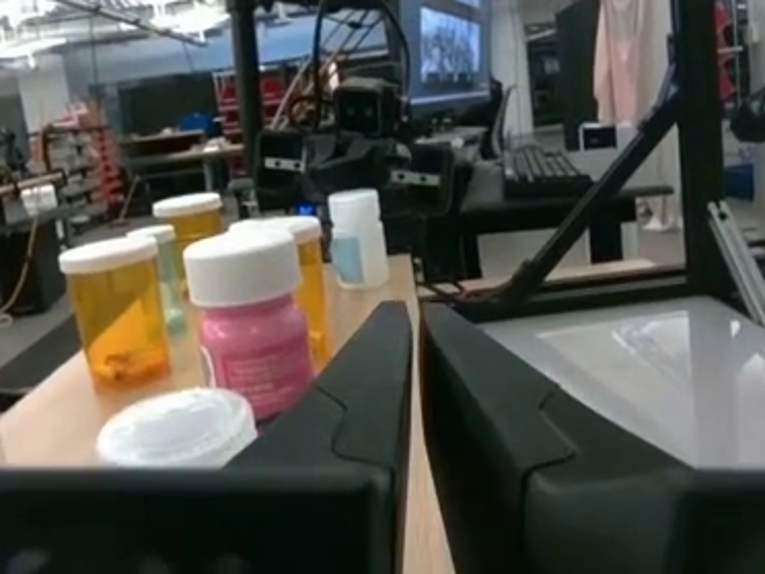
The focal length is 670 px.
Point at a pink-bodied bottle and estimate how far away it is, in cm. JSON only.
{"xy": [245, 272], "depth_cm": 22.6}
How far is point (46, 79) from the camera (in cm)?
448.5
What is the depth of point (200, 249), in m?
0.24
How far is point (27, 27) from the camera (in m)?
4.58
